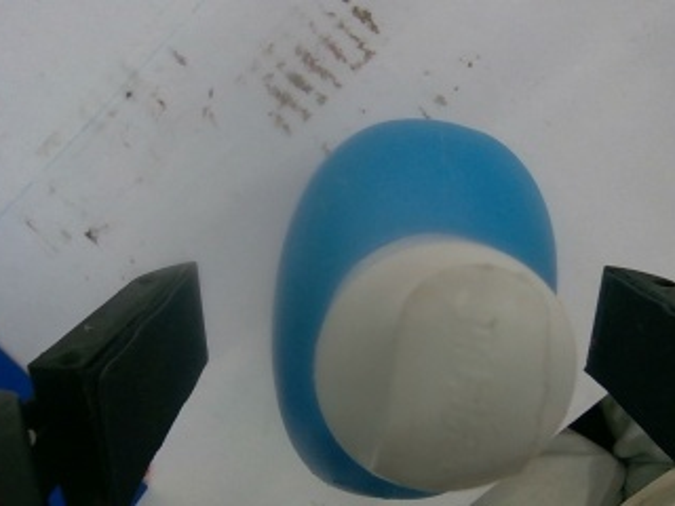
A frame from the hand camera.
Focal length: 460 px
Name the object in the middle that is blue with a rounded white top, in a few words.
A bottle with a cap
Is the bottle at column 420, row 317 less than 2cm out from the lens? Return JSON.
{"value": false}
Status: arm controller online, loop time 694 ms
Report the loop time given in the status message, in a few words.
694 ms
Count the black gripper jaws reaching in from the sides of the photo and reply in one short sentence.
There are two black gripper jaws.
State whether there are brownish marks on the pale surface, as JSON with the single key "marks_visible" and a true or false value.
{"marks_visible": true}
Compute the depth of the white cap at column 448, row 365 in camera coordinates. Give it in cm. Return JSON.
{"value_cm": 4.8}
